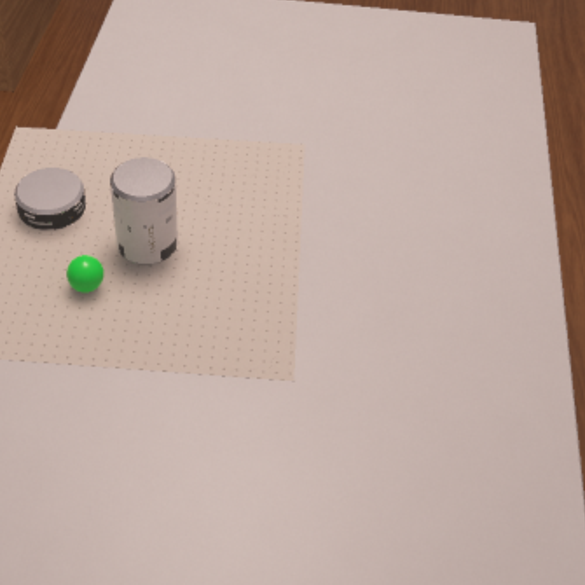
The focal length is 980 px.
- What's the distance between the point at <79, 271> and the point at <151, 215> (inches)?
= 4.0
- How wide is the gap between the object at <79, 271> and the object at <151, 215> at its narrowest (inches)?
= 1.5
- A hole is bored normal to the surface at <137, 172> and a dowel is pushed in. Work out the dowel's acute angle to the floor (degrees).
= 90
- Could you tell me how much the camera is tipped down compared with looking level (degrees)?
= 48
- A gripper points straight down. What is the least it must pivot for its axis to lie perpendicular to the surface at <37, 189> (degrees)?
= 0
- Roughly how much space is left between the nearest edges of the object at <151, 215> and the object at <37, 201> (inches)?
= 2.3
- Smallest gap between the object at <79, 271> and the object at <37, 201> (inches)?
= 3.1
